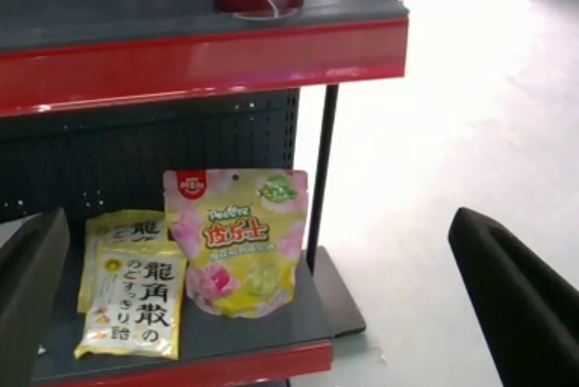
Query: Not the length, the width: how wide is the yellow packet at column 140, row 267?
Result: 4.7 inches
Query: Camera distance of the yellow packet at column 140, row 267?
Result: 28.8 inches
